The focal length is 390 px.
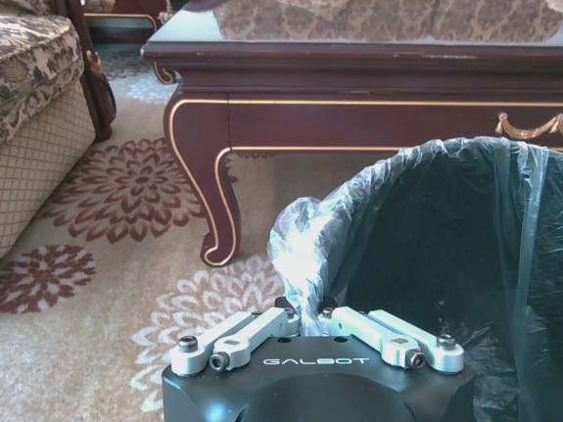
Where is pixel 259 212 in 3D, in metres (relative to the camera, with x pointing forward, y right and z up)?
(1.102, -0.061, -0.006)

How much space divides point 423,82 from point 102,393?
785 millimetres

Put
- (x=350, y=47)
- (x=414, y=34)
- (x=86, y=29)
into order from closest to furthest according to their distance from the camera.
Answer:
(x=350, y=47), (x=414, y=34), (x=86, y=29)

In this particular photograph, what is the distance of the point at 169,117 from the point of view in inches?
27.63

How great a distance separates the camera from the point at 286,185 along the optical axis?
1.223 metres

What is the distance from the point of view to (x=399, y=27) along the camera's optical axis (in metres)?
0.708

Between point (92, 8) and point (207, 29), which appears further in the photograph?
point (92, 8)

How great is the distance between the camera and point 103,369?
0.711 meters

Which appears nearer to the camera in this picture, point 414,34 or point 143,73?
point 414,34

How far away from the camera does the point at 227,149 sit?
2.439ft

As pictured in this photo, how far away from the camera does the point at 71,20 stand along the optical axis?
1124mm

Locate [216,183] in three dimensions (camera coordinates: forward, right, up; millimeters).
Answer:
(793, -132, 56)

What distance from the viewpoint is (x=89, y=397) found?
669 millimetres

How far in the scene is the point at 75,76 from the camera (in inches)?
42.63

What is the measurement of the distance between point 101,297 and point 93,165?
1.989ft

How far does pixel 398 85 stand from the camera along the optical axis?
2.212ft

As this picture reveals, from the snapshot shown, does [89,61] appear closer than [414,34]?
No

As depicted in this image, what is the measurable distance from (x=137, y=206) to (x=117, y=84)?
1076 mm

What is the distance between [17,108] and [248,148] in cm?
51.7

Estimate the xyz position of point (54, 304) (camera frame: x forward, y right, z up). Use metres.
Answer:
(0.830, -0.492, -0.204)

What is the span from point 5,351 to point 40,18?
842 millimetres

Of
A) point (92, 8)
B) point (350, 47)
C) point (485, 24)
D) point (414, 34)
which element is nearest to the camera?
point (350, 47)

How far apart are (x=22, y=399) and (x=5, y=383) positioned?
55 millimetres
